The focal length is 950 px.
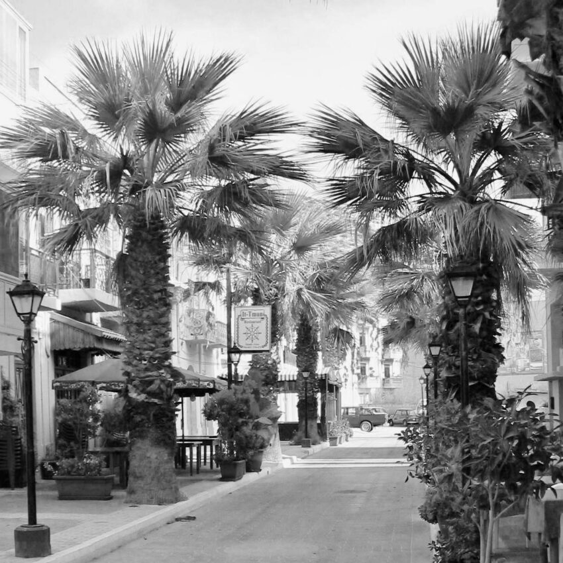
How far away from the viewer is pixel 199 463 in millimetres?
22500

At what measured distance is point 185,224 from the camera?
16422 millimetres

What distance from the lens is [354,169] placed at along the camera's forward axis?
13.0 meters

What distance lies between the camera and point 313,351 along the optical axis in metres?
36.5

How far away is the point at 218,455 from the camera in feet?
68.6

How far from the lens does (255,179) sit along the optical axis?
616 inches

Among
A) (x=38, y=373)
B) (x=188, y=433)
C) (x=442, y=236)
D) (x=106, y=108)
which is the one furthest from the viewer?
(x=188, y=433)

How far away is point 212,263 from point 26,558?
1617cm

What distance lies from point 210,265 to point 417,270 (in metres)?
6.80

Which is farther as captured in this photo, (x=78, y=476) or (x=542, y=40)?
(x=78, y=476)

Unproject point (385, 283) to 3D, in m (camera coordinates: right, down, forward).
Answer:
(3.21, 0.07, 29.27)

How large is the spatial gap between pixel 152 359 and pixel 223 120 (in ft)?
13.2

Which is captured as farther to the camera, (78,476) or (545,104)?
(78,476)

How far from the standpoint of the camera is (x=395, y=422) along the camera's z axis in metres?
65.2

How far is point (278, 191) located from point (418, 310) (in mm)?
19365

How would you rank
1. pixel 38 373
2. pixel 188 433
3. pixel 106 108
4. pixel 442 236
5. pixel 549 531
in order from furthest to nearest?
pixel 188 433 > pixel 38 373 > pixel 106 108 > pixel 442 236 > pixel 549 531

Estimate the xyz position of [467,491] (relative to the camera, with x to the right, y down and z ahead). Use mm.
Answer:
(1493, 1684, 7570)

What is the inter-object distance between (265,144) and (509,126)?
15.1 ft

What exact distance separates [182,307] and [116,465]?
53.4ft

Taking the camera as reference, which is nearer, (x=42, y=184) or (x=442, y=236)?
(x=442, y=236)

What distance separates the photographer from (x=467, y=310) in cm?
1203

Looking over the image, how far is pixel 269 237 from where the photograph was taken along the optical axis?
2614 centimetres

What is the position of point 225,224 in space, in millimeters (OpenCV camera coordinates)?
(-964, -987, 16281)
